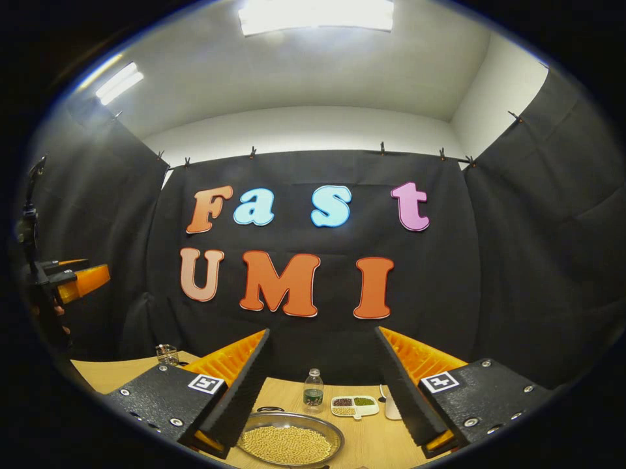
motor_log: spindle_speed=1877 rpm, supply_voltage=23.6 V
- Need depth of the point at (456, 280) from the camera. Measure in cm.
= 63.1
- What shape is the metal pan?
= Round
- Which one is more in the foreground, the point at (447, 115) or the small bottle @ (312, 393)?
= small bottle @ (312, 393)
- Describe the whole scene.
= A wide-angle camera looks past orange and black gripper fingers at a wooden table holding a metal pan of pale beans, a clear bottle and a white divided dish. Black curtains hang behind it, with large colorful letters reading "Fast UMI". Bright lights shine from the ceiling, and another orange gripper part is visible at the left.
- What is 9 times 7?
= 9 times 7 is 63.
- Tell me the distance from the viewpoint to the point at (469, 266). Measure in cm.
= 64.0
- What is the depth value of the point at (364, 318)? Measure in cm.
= 63.0
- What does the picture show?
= A fisheye view past two gripper fingers shows a table with a metal pan of pale beans, in front of black curtains with colorful letters spelling "Fast UMI".
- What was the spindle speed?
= 1877 rpm
